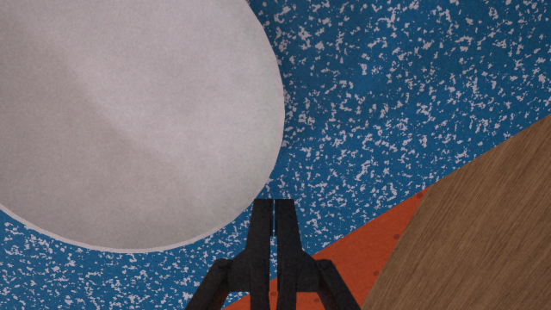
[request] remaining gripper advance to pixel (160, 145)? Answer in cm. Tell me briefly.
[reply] 3.5 cm more.
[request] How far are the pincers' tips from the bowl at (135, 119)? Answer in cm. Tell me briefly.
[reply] 10.0 cm.
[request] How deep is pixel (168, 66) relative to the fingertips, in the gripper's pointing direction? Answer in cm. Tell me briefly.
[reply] 4.1 cm in the pointing direction.
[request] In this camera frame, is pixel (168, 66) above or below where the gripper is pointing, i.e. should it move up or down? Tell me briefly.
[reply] Direction: up.
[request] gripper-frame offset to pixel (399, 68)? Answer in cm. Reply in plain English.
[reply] 8.0 cm to the right, 6.4 cm up and 6.0 cm forward in the gripper frame.
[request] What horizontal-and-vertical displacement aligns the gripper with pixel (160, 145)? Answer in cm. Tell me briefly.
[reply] Adjust 7.3 cm to the left and 2.2 cm up.
